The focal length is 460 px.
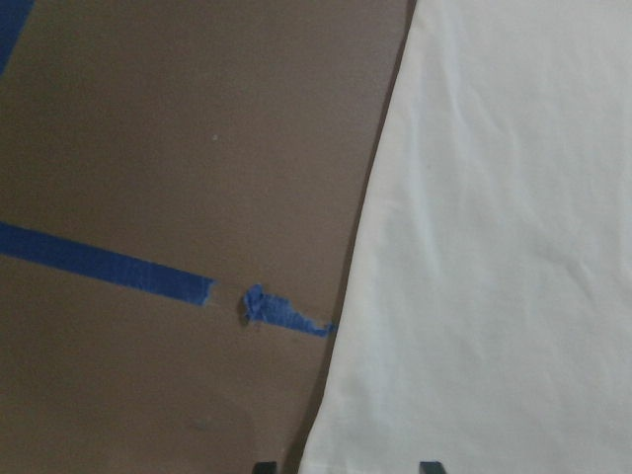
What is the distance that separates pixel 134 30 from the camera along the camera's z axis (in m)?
0.170

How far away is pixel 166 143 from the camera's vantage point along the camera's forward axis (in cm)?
16.7

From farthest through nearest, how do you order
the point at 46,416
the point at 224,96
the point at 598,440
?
the point at 598,440
the point at 224,96
the point at 46,416

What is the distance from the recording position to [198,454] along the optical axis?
15.6cm

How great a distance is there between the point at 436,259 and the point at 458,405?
0.059m

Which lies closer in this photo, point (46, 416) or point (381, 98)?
point (46, 416)

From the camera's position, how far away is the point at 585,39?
228 mm

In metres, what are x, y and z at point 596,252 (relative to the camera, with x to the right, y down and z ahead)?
(0.129, 0.006, 0.211)

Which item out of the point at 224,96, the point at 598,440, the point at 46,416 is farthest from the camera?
the point at 598,440

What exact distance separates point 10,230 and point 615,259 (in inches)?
9.76

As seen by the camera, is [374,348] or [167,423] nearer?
[167,423]

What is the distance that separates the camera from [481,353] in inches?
7.42

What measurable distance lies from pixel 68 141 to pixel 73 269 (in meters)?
0.044

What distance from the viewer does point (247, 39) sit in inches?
7.13

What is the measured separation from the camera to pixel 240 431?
0.527ft

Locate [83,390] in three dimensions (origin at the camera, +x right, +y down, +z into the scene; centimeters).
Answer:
(-7.6, 4.9, 14.9)

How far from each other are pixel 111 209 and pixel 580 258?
0.198 metres

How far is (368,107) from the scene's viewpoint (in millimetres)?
192

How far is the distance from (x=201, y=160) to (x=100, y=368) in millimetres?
80

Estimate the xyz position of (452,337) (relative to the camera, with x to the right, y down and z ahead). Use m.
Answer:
(0.055, 0.040, 0.186)

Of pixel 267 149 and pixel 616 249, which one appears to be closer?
pixel 267 149

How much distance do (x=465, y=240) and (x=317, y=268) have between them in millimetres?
66

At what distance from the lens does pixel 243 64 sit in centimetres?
17.9
